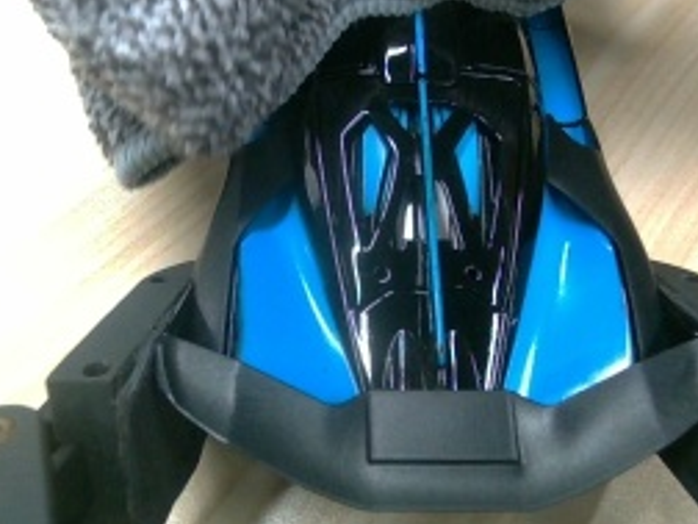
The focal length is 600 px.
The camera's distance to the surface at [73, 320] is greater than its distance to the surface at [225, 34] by 3.6 cm.
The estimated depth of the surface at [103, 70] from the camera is 7.4 cm.
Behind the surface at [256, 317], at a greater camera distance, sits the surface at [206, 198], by 5.3 cm.
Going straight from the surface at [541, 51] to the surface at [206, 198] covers 7.0 cm.
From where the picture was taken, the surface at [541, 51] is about 9.4 cm away.
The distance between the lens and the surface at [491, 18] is 8.8 cm.
